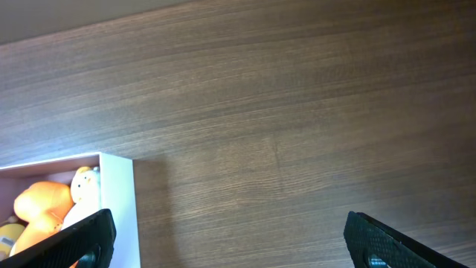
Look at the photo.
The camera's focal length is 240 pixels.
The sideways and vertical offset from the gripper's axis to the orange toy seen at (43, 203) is 0.26 metres to the left and 0.15 metres down.
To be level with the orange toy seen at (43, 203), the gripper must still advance 0.18 metres.
